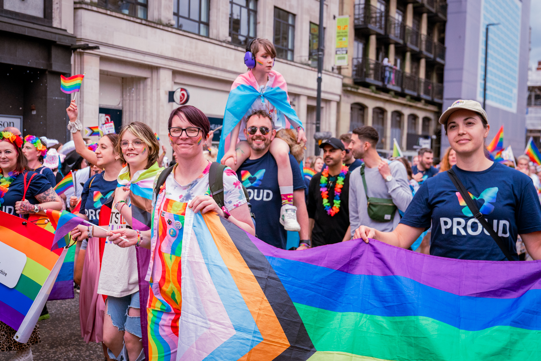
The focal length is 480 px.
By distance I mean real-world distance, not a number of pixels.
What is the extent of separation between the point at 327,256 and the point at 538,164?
1279cm

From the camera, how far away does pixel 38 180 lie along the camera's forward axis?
15.8ft

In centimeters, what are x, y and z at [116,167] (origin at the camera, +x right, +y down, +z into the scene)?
(-143, -12, 445)

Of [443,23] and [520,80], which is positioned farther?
[520,80]

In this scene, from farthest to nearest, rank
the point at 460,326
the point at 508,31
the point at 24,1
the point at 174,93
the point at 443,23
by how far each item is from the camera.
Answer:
the point at 508,31 > the point at 443,23 > the point at 174,93 > the point at 24,1 > the point at 460,326

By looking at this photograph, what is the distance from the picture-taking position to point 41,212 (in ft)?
15.2

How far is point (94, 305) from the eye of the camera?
13.5 feet

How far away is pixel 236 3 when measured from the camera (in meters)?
19.3

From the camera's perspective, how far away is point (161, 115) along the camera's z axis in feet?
52.6

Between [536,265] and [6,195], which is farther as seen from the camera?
[6,195]

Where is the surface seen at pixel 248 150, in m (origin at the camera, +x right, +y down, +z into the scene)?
(-0.20, -0.27, 4.33)

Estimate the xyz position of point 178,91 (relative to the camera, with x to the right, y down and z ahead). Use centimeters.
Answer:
(-283, -276, 1482)

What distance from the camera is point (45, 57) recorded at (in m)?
13.1

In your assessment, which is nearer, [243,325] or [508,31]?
[243,325]

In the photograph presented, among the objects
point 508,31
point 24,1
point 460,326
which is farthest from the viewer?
point 508,31

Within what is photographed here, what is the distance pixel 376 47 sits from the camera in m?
32.4

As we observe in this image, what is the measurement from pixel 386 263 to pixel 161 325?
1.40m

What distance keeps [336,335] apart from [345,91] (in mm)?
26142

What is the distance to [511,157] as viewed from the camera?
12.2 m

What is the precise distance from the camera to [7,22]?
38.9 feet

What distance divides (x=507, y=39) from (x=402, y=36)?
2043cm

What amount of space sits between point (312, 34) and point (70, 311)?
20467 millimetres

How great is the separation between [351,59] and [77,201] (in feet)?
84.6
